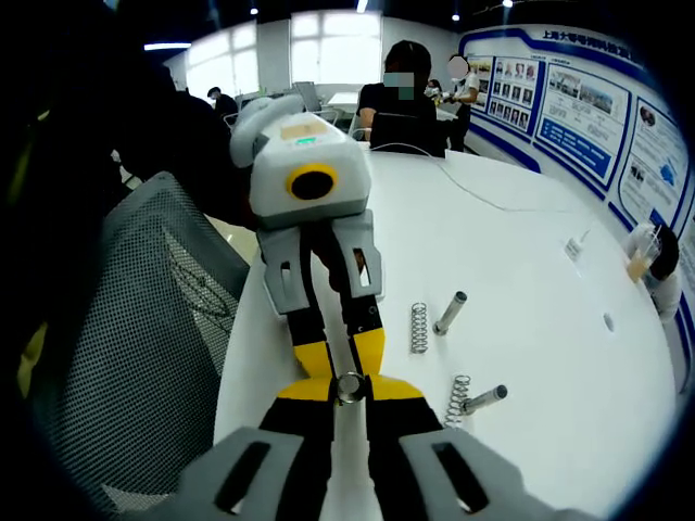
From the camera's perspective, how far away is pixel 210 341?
21.1 cm

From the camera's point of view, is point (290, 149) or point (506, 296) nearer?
point (290, 149)

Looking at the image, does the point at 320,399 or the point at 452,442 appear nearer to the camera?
the point at 452,442

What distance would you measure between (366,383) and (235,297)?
22.1 centimetres

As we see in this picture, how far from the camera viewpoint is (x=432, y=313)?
23.4 cm

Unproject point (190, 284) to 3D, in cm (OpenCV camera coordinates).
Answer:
(-17.3, 1.9, 20.1)

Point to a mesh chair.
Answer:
(163,316)

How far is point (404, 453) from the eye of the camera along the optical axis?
46 mm

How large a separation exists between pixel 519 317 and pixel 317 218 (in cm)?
26.3

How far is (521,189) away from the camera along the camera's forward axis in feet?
1.659

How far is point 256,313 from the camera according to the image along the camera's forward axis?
22.9 cm

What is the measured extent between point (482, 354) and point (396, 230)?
0.209m

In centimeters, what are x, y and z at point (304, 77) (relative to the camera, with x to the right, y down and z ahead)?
(-90.1, -364.0, 318.1)

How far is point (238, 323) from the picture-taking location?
218mm

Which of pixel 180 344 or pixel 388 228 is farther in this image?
pixel 388 228

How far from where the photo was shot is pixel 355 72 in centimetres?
316.2

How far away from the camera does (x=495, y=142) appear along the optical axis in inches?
99.78

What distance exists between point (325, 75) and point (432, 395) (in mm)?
4871
